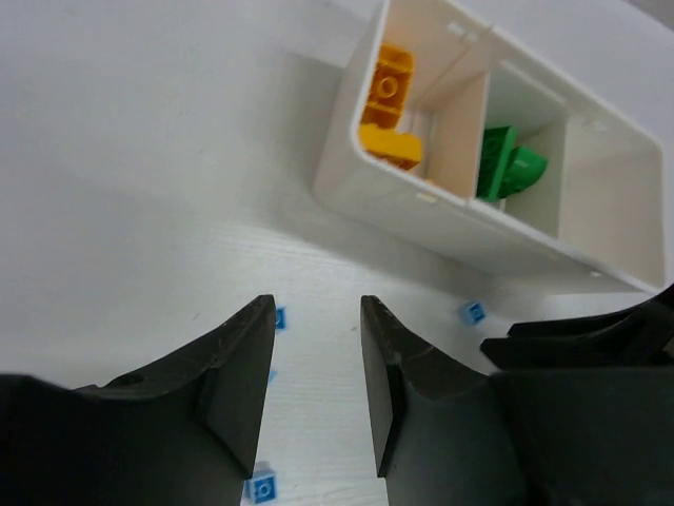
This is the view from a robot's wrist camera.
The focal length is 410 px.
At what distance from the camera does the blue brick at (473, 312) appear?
Approx. 33.4 centimetres

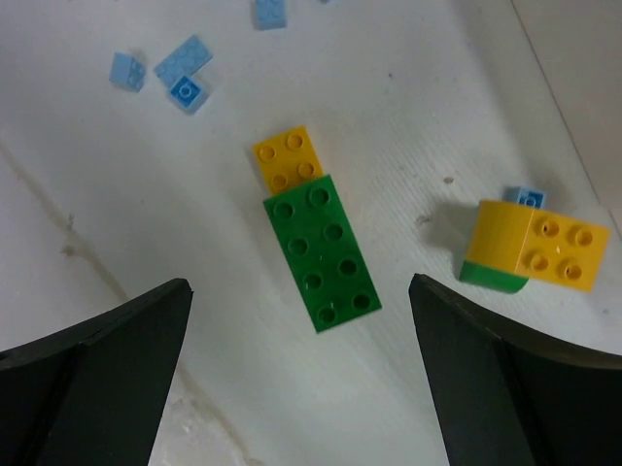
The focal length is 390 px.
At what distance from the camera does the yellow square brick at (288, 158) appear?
Approx. 20.6 centimetres

